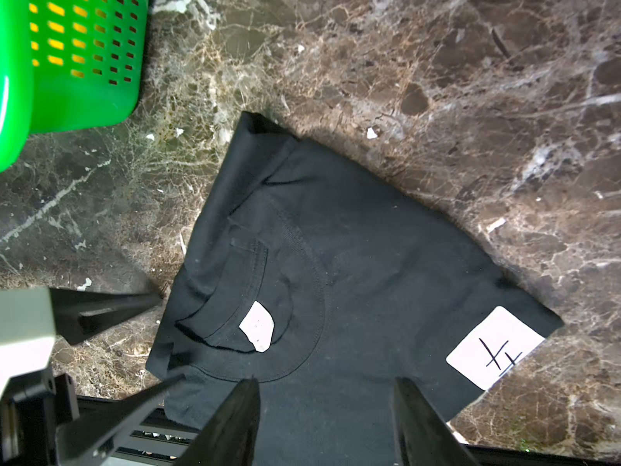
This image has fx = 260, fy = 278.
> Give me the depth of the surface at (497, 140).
0.150 m.
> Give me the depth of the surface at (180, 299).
0.233 m.
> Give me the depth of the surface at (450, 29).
0.145 m.
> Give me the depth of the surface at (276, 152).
0.178 m.
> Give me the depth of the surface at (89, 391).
0.333 m.
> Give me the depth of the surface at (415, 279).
0.172 m.
